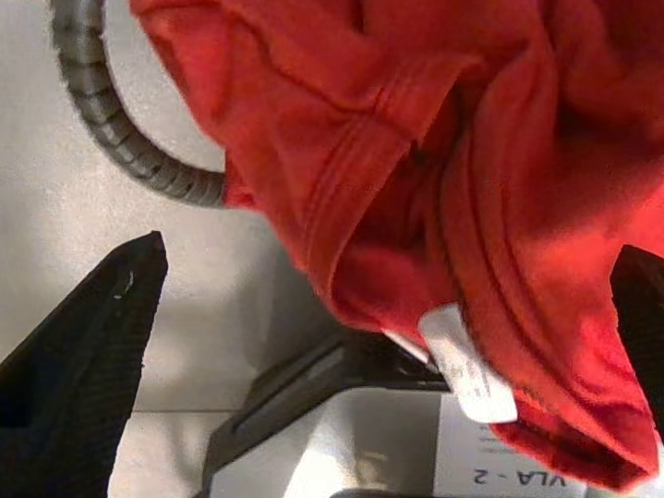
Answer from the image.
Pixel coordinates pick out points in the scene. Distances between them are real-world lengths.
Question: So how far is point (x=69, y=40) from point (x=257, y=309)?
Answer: 0.522 m

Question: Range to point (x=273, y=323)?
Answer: 0.663 m

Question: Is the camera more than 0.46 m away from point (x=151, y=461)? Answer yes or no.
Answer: Yes

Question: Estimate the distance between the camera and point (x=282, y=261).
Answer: 0.629 m

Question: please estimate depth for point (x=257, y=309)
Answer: 0.658 m

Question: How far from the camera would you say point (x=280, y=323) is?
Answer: 0.662 m

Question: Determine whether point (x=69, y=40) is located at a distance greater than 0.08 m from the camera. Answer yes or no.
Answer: Yes

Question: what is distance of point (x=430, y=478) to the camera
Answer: 0.404 m

